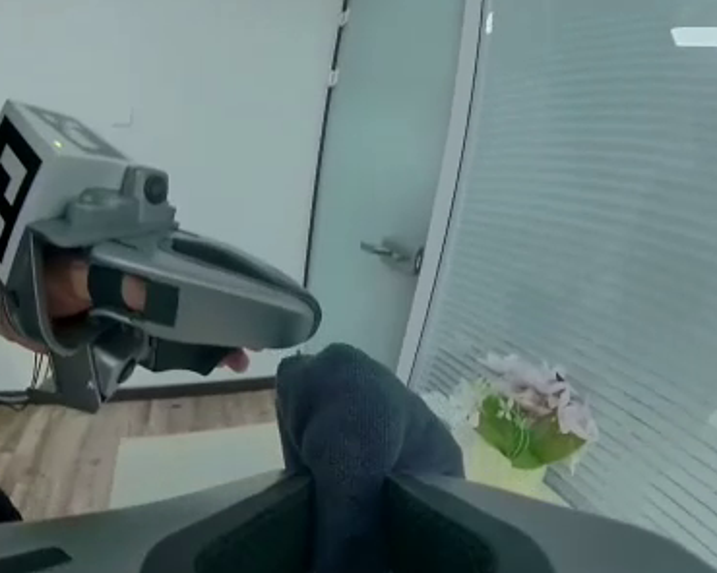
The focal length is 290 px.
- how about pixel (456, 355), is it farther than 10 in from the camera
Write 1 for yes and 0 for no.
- 1
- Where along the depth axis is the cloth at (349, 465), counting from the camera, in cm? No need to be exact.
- 9 cm.
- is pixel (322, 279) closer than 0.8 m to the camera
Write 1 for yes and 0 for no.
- 0
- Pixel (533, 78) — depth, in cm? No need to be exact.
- 44 cm.
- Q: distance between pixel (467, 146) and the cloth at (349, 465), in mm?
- 663 mm.
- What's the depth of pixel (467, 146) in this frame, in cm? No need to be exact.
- 59 cm.
